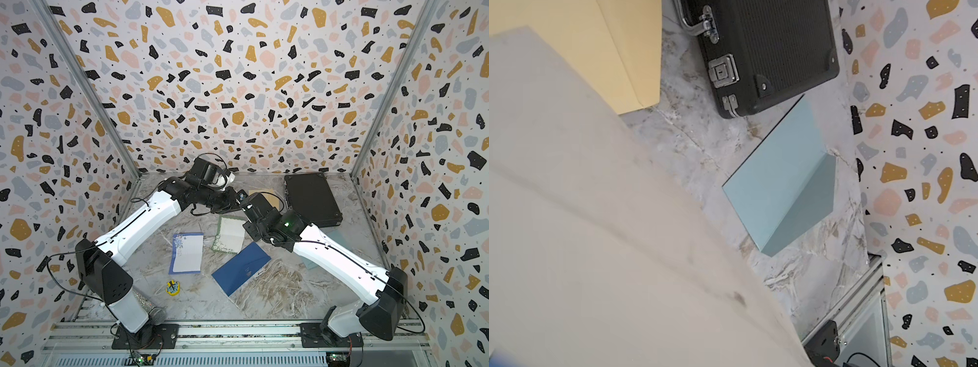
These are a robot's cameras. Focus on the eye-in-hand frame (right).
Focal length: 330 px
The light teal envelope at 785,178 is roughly 13.6 centimetres across.
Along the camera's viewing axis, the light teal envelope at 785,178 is 49.1 centimetres out.
